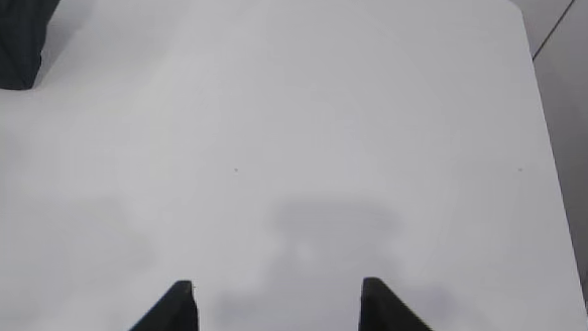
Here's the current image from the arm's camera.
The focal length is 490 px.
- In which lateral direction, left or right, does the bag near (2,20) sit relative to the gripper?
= left
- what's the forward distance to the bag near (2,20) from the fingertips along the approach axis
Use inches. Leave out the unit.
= 12.7
